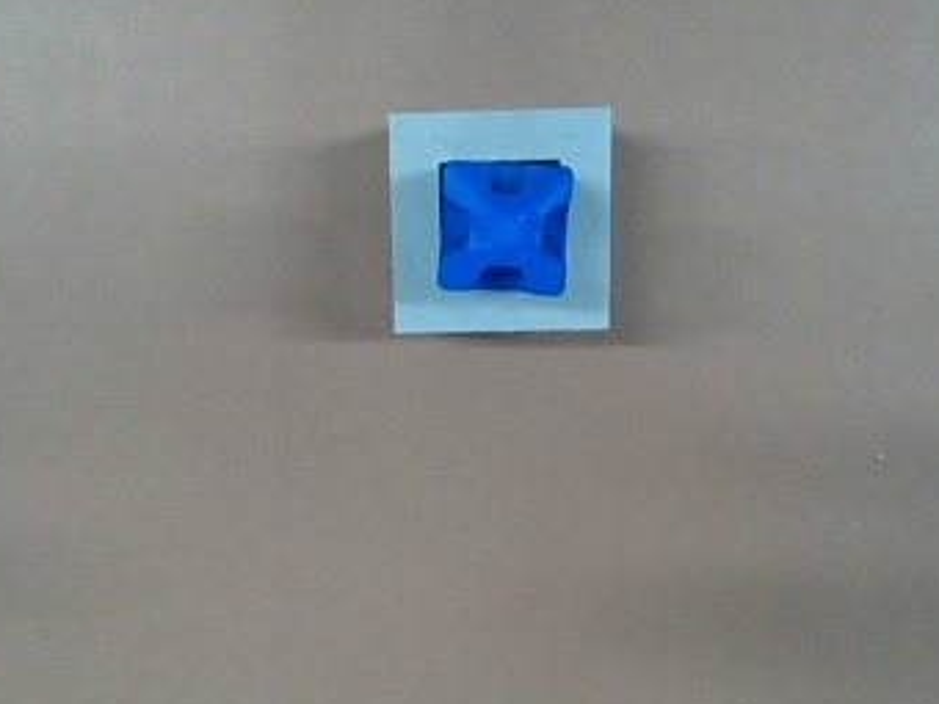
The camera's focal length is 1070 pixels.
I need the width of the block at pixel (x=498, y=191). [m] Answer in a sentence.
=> The block at pixel (x=498, y=191) has a width of 0.088m.
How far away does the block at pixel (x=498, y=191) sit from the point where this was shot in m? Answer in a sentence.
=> The scene depth at the block at pixel (x=498, y=191) is 0.423m.
